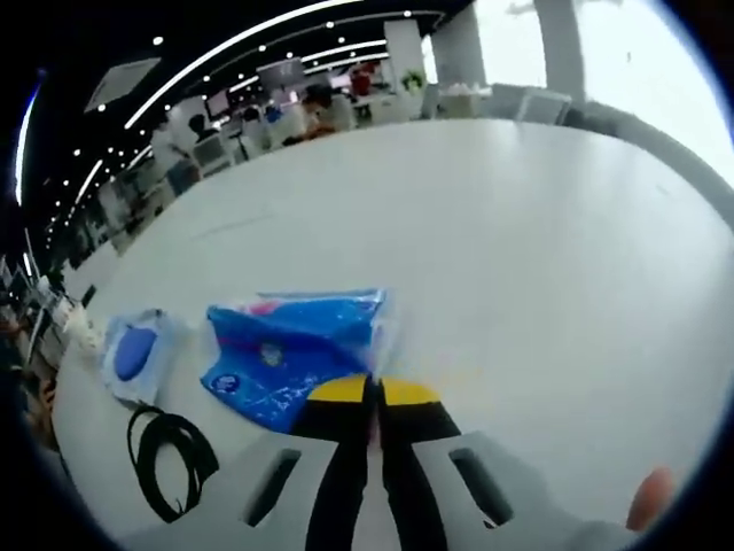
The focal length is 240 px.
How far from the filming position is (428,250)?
0.225 meters

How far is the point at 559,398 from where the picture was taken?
0.330 ft

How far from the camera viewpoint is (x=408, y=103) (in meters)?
2.276

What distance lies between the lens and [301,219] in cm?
32.3

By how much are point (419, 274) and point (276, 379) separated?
0.138 meters

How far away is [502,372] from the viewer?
0.416 ft

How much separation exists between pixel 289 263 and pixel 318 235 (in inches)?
2.01

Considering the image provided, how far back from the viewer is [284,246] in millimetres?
282

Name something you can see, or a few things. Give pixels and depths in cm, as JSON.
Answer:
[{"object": "blue packet", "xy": [293, 350], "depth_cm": 13.1}, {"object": "tabletop", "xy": [539, 253], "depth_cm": 19.2}]

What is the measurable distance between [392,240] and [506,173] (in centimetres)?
24.7

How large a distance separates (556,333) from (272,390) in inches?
7.53

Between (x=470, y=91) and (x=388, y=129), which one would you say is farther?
(x=470, y=91)

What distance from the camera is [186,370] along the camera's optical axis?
16.7 centimetres

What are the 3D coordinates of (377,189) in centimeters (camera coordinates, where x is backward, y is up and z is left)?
(-34.6, 12.0, -1.0)

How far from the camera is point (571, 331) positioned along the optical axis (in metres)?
0.130

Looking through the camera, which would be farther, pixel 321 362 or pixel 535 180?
pixel 535 180

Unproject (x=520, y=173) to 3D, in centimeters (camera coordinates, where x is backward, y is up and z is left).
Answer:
(-32.4, 16.1, -24.5)

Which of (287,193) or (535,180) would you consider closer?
(535,180)
